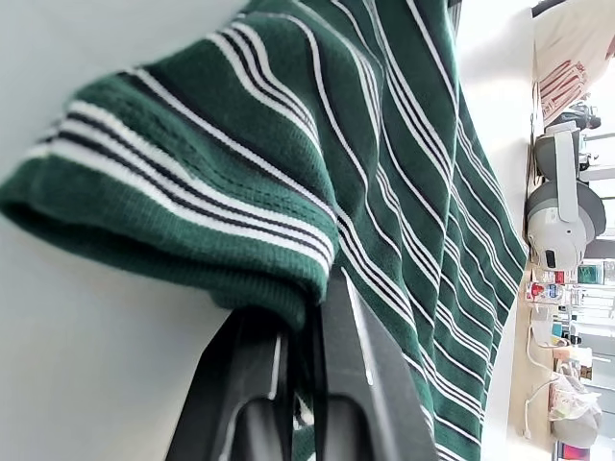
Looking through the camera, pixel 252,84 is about 0.07 m away.
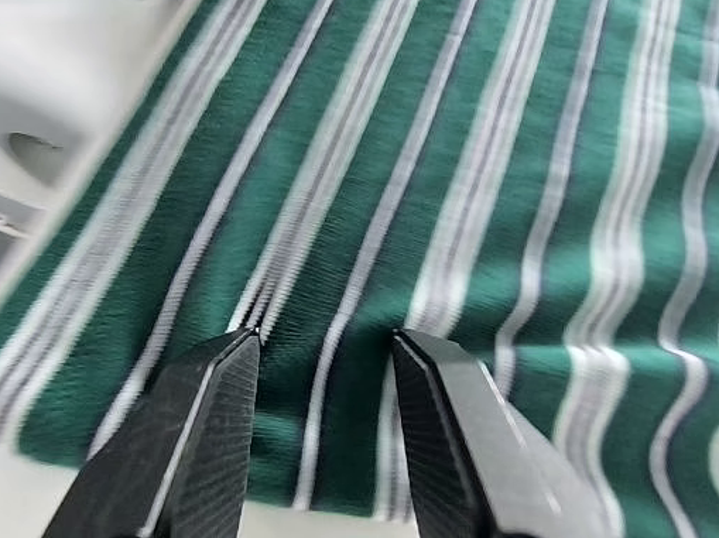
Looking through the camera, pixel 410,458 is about 0.08 m away.
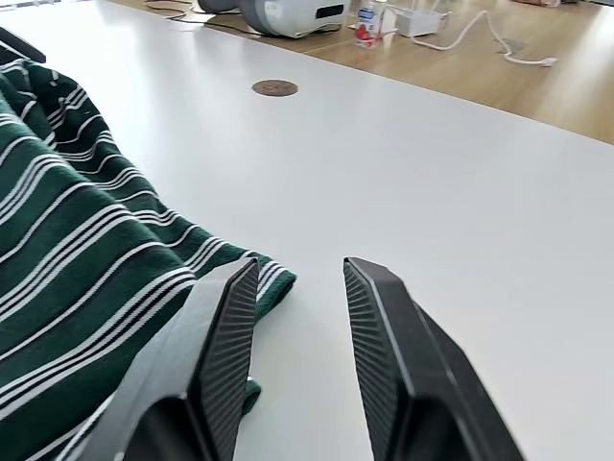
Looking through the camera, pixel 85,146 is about 0.19 m away.
